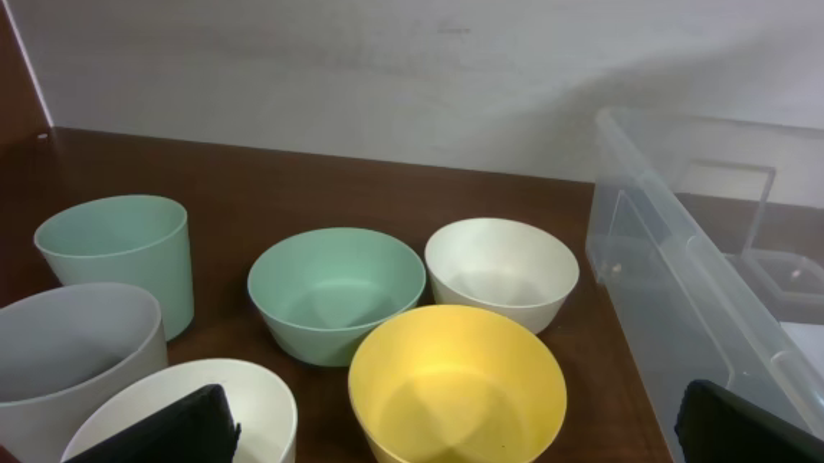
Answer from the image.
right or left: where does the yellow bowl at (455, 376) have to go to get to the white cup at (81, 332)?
left
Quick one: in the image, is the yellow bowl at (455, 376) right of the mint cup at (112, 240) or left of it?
right
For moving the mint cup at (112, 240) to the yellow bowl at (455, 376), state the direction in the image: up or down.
down
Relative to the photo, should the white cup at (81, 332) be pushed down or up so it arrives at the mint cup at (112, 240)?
up
